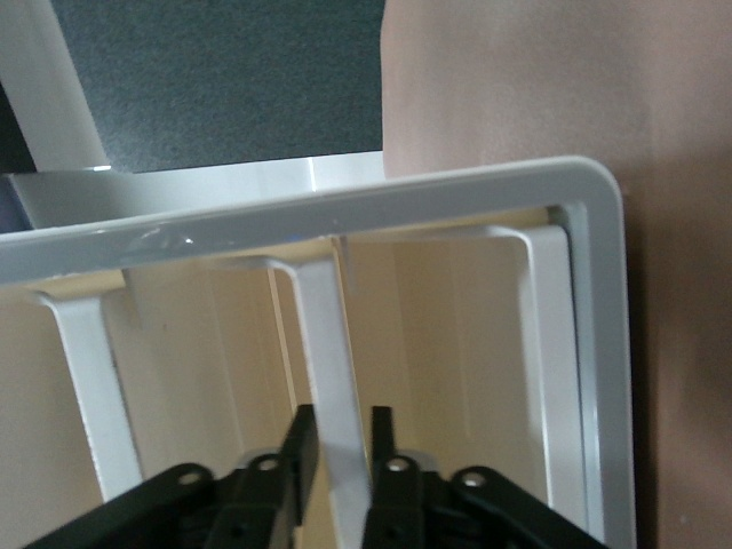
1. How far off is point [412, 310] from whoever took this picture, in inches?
10.0in from the camera.
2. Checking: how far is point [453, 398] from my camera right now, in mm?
I'd estimate 237mm.
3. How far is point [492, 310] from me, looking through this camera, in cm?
I'd estimate 18.2cm.
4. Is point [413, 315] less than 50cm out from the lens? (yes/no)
yes
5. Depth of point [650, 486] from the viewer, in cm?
Maybe 13.9cm.
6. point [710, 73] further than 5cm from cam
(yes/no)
yes
